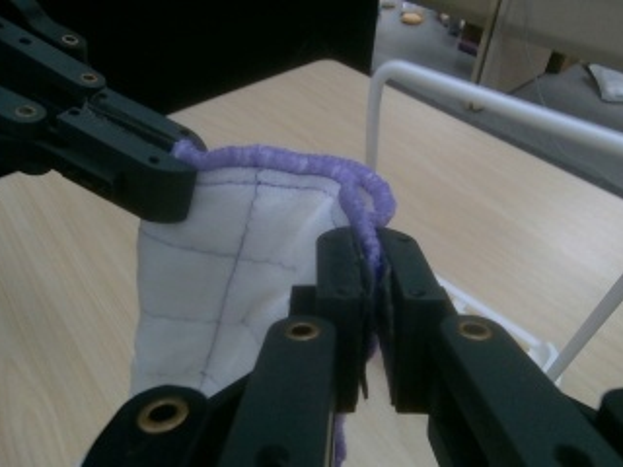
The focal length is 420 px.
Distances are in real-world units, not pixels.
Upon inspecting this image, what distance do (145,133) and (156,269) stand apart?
44mm

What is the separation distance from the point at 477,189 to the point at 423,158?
7.4 cm

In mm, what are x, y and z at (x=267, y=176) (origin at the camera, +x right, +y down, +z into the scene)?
(-12, -16, 116)

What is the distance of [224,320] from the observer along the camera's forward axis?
0.472ft

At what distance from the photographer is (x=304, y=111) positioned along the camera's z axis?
1.830 feet

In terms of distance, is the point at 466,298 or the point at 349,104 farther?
the point at 349,104

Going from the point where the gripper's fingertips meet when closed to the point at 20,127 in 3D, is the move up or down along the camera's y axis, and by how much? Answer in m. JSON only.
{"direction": "up", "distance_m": 0.035}

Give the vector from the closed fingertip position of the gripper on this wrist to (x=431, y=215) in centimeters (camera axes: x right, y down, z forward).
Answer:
(10.8, -2.5, 30.7)

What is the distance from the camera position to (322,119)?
545 mm

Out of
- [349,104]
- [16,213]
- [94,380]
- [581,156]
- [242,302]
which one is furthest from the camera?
[581,156]

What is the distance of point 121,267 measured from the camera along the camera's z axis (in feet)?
1.24

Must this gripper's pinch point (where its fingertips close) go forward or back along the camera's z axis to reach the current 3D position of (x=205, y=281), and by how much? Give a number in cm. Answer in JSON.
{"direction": "forward", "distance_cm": 2.5}

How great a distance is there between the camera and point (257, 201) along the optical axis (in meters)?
0.12

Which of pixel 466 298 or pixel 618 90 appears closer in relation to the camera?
pixel 466 298

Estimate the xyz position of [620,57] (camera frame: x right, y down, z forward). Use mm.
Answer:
(975, -557, 1300)

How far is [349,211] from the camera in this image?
0.11 meters

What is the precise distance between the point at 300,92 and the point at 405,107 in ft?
0.49

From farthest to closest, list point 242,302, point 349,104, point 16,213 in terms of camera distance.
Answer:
point 349,104, point 16,213, point 242,302

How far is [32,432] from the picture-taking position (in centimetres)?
28.2

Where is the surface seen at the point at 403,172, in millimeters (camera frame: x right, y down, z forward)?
(103, -68, 468)

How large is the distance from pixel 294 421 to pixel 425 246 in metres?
0.36

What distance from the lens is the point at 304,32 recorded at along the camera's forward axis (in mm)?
1510

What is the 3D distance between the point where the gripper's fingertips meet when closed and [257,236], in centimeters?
2.9

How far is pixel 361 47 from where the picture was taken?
4.773ft

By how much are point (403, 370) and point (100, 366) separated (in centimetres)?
30.0

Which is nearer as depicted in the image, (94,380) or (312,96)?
(94,380)

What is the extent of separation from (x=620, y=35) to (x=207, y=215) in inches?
64.20
